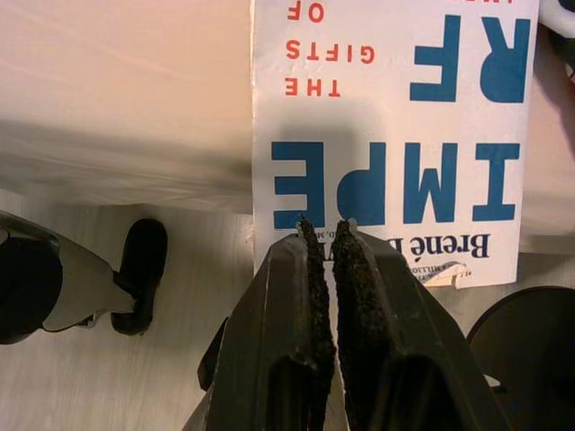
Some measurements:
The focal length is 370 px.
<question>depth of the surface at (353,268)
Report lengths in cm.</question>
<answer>7.9 centimetres</answer>
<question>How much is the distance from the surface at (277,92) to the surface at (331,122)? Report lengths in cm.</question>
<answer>2.8 centimetres</answer>
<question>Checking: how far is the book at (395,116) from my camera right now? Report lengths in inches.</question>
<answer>6.8 inches</answer>
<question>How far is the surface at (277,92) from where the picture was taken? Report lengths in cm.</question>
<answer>15.9 centimetres</answer>
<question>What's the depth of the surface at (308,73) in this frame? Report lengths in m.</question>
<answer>0.159 metres</answer>
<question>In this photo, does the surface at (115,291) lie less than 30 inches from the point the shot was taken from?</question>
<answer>yes</answer>
